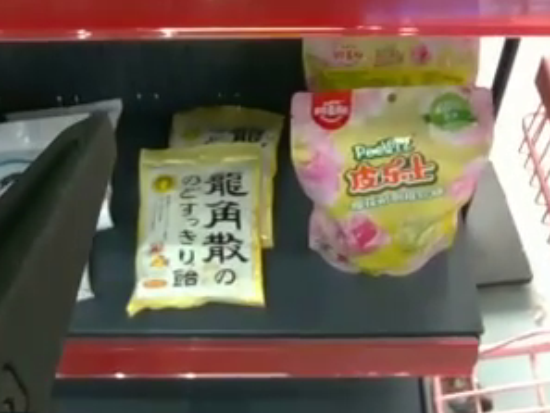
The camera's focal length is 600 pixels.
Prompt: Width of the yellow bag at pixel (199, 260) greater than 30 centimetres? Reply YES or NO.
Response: NO

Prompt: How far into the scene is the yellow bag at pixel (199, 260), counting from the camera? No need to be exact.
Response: ~61 centimetres

